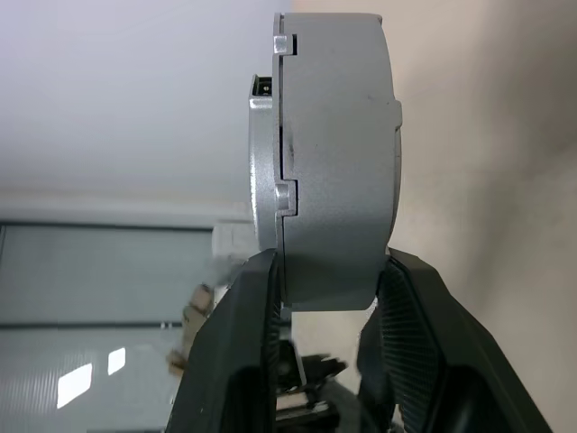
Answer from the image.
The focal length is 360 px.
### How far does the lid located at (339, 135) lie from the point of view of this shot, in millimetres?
~81 millimetres

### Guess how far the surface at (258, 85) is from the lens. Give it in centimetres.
~9.4 centimetres

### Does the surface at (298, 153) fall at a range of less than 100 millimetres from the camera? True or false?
True

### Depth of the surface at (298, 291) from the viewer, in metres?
~0.094 metres

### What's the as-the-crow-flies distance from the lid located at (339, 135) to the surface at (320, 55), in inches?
~0.9 inches

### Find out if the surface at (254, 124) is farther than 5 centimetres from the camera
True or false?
True

